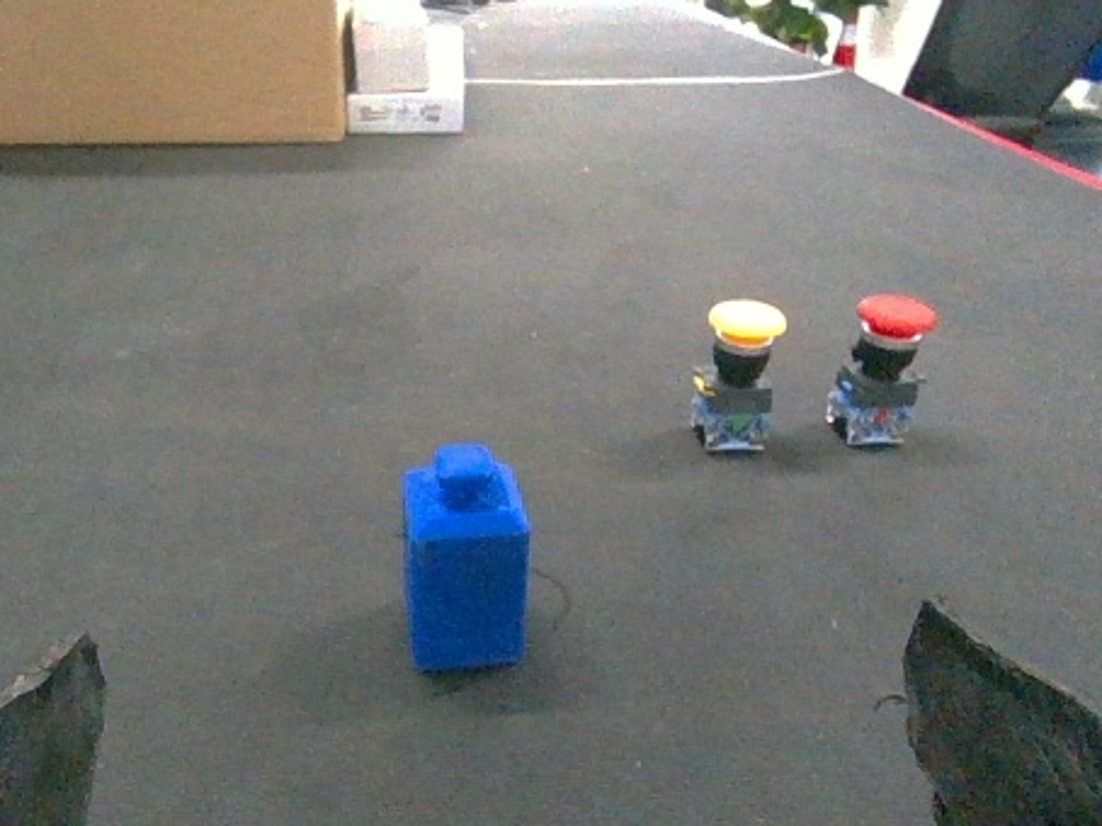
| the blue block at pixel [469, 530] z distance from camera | 15 inches |
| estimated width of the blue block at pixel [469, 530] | 2 inches |
